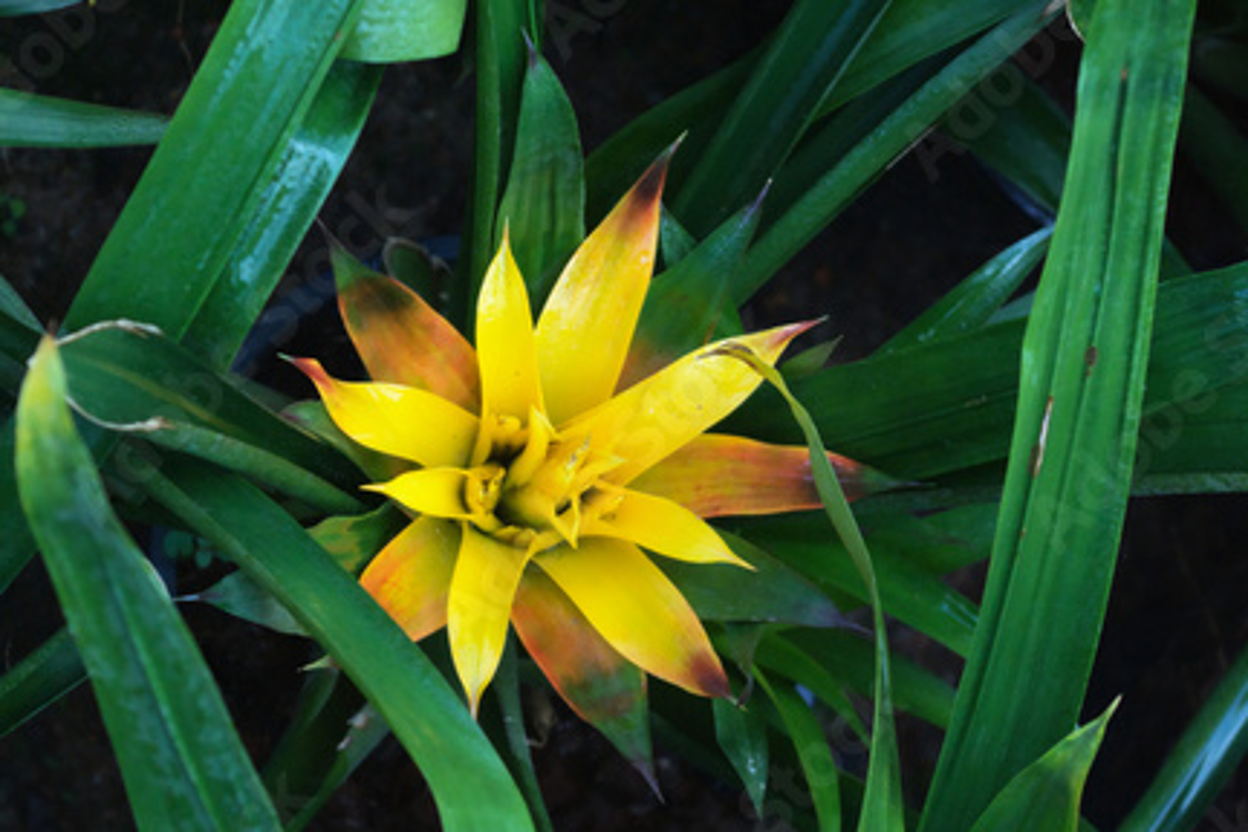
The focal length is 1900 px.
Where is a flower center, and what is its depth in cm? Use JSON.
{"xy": [535, 483], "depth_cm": 49.8}
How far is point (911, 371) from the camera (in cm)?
50.2
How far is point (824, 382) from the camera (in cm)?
51.7
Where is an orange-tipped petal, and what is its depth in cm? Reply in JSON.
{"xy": [599, 301], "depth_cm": 49.4}
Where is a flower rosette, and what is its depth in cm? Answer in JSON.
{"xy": [561, 469], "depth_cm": 49.2}
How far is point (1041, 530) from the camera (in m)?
0.45
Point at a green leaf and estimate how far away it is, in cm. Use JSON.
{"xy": [157, 709], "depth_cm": 37.5}
